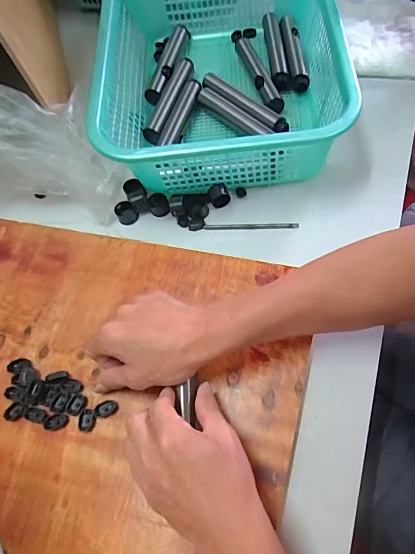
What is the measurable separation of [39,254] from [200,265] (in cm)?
19.6

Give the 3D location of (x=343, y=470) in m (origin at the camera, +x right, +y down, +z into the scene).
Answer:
(0.132, 0.188, 0.320)

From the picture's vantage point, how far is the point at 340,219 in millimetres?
474

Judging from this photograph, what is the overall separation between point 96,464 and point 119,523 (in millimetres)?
58

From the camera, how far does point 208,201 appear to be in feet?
1.65

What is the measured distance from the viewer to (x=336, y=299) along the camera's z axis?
1.021ft

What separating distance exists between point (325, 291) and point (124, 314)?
0.18 metres

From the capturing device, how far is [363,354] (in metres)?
0.35

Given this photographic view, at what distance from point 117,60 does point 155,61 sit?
126 mm

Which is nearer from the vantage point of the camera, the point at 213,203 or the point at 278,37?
the point at 213,203

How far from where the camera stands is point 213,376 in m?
0.37

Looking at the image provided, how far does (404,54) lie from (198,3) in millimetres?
316

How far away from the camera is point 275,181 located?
0.49 metres

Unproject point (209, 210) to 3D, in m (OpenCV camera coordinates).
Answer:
(0.009, -0.080, 0.500)

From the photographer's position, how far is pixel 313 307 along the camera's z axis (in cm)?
31.6

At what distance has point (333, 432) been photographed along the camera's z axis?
336mm

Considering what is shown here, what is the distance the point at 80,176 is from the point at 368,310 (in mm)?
380

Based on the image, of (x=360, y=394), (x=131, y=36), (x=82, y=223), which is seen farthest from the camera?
(x=131, y=36)

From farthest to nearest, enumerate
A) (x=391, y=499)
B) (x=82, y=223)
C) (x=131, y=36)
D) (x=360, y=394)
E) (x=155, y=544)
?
(x=131, y=36) → (x=82, y=223) → (x=391, y=499) → (x=360, y=394) → (x=155, y=544)

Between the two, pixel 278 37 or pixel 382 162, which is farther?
pixel 278 37

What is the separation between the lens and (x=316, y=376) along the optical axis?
356mm

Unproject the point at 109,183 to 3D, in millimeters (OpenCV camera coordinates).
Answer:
(-110, -106, 493)

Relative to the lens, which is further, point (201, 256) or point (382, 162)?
point (382, 162)
